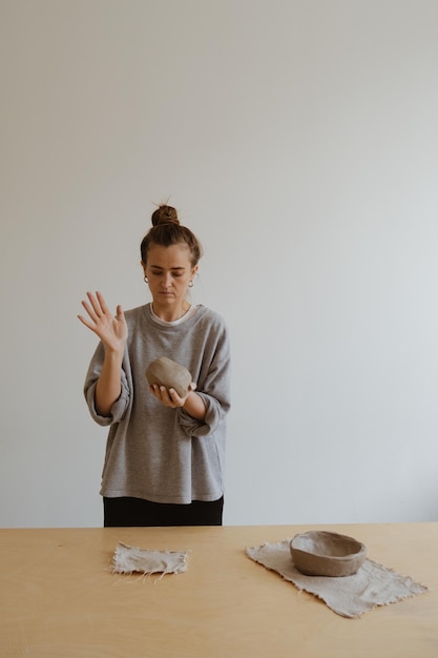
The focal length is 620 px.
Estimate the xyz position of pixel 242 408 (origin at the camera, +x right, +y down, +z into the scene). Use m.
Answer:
(0.11, 0.39, 3.05)

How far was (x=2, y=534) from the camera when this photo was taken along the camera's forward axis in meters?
1.59

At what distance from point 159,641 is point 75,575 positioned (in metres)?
0.34

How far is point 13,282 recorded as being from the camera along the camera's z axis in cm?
296

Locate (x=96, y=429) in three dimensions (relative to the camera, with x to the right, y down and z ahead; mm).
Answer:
(-590, 482, 2992)

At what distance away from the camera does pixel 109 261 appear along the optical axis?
9.84 feet

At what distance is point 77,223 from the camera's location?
2994 mm

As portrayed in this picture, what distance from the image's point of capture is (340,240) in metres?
3.15

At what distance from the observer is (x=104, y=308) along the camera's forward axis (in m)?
1.77

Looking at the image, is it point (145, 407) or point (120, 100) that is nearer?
point (145, 407)

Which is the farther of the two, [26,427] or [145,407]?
[26,427]

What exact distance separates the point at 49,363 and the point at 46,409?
0.22 metres

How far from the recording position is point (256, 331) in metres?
3.08

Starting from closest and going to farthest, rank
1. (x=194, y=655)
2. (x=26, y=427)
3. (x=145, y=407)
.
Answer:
(x=194, y=655) < (x=145, y=407) < (x=26, y=427)

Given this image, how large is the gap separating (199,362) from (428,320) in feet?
5.90

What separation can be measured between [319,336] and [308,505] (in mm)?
842

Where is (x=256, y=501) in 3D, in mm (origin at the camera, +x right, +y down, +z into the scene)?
(187, 852, 3072)

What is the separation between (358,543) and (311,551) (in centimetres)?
11

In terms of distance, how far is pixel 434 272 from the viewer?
3227mm

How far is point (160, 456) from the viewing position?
179 cm

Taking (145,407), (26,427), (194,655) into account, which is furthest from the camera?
(26,427)

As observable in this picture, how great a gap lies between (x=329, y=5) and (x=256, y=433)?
2.17 m

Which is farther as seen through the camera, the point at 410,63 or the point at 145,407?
the point at 410,63
